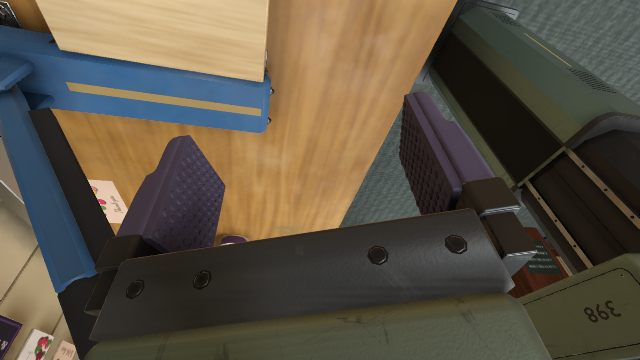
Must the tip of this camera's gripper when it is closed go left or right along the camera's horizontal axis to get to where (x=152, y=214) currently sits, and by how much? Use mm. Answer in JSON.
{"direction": "left", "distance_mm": 49}

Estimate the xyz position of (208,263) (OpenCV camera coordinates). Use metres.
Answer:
(-0.029, 0.021, 0.068)

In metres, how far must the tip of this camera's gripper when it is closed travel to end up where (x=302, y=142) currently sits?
0.355

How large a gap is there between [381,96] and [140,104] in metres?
0.342

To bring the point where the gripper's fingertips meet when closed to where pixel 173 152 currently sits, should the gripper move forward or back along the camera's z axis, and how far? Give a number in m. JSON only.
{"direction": "back", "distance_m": 0.018}

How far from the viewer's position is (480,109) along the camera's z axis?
0.805 meters

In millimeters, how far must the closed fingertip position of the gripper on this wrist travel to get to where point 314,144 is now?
359

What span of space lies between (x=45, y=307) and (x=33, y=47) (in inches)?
24.78

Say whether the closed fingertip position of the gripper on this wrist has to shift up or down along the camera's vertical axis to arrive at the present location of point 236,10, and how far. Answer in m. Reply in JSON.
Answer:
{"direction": "up", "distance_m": 0.159}

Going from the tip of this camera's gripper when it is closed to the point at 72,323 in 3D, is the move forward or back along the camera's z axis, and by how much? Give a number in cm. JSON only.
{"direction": "forward", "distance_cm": 4.2}

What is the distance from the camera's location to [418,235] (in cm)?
6.3

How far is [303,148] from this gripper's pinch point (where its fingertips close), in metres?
0.365

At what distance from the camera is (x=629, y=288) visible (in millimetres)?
282

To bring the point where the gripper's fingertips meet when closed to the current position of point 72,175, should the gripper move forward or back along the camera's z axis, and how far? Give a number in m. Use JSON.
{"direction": "forward", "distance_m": 0.111}

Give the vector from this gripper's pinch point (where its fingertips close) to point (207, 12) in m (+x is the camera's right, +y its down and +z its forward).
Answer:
(-0.108, -0.157, 0.146)

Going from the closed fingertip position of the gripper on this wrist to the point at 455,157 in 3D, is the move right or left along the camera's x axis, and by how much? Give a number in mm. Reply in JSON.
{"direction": "right", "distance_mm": 51}

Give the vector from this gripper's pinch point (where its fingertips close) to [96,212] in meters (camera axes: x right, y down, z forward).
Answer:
(-0.179, 0.044, 0.094)

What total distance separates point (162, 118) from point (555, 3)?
163.5 cm

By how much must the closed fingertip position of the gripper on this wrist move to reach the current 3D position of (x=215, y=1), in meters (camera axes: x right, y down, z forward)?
(-0.097, -0.164, 0.139)

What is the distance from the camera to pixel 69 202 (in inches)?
8.83
